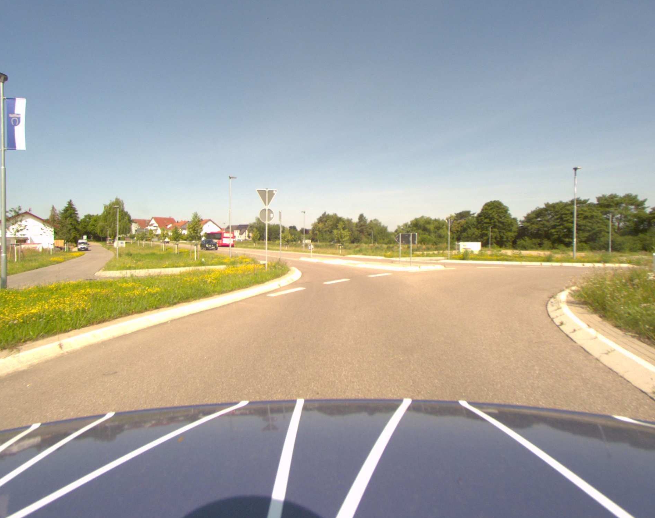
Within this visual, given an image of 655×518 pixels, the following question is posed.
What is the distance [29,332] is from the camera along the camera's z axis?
443 cm

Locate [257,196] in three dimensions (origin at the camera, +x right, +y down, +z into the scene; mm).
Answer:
(-2855, -2499, 12324)

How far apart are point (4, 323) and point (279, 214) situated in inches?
496

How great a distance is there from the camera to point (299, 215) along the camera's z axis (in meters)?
39.4

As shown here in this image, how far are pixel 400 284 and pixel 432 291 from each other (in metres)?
1.64

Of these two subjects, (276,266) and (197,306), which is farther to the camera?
(276,266)

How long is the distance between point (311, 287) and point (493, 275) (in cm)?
825

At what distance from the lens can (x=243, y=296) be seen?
340 inches

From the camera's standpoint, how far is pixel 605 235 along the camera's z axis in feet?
237

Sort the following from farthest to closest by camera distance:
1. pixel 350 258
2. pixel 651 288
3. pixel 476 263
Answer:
pixel 350 258
pixel 476 263
pixel 651 288

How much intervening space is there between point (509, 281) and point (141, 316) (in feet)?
39.8

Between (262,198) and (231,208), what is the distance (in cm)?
1265

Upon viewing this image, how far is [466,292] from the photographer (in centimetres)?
973

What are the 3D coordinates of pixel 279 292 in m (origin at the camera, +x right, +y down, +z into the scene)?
(-1.57, 1.04, 9.99)

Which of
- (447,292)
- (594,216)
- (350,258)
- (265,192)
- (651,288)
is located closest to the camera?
(651,288)

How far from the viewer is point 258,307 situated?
7761 millimetres

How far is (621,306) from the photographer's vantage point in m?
6.38

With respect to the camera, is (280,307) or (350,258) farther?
(350,258)

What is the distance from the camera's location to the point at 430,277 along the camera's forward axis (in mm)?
13777

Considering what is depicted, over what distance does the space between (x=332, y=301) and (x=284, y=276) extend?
4.83 metres

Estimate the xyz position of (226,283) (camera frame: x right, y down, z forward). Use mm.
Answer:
(-2957, 705, 8933)

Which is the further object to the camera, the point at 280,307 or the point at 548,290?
the point at 548,290

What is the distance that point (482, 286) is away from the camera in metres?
11.1
